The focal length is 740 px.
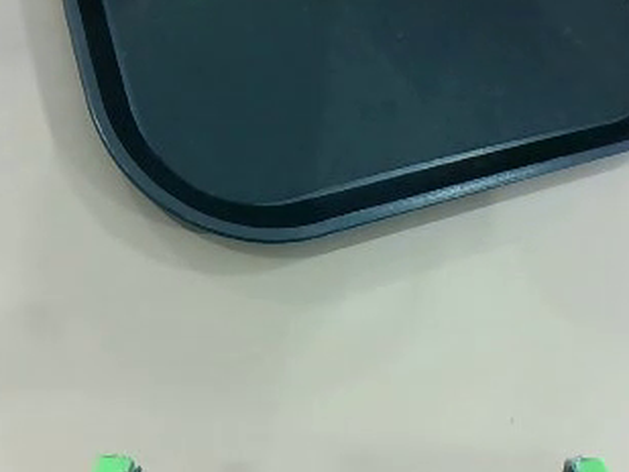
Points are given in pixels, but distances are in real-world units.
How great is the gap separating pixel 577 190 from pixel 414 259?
8.1 centimetres

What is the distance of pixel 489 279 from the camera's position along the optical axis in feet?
0.88

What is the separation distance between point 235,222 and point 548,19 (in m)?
0.17

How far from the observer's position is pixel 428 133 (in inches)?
10.45

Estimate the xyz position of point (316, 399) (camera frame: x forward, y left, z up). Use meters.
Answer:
(0.241, 0.000, -0.054)

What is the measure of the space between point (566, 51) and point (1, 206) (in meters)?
0.23

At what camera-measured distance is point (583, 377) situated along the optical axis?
0.892 ft

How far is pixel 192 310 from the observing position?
9.22 inches

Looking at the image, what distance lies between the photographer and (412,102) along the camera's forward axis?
26.6 centimetres

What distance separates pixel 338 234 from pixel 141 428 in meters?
0.09

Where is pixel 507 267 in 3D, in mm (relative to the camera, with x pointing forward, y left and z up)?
(270, -73, -12)

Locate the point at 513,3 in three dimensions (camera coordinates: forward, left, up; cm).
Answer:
(29.1, -8.3, 9.9)

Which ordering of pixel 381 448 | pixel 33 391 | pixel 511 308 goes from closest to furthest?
1. pixel 33 391
2. pixel 381 448
3. pixel 511 308

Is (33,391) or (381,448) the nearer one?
(33,391)

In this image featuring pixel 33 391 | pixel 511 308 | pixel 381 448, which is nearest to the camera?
pixel 33 391

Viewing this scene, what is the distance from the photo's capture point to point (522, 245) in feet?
0.90

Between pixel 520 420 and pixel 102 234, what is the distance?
0.16m

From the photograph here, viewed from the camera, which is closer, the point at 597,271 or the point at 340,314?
the point at 340,314

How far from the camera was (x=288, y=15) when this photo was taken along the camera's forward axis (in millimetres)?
257

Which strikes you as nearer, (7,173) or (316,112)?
(7,173)

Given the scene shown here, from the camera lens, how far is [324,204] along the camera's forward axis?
24.7 centimetres

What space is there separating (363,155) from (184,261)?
72 mm

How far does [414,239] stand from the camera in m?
0.26
